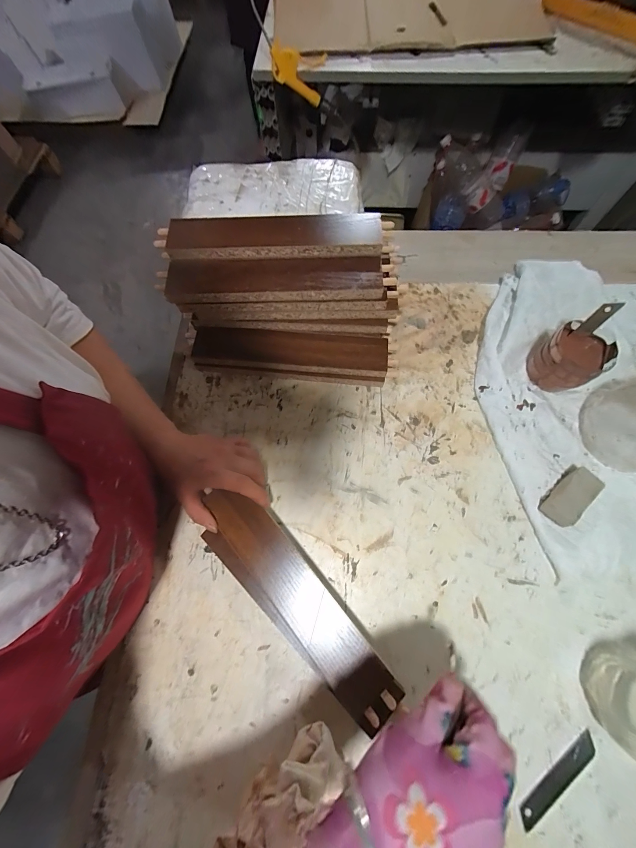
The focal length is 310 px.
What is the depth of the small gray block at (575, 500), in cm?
34.4
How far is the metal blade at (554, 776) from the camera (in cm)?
28.2
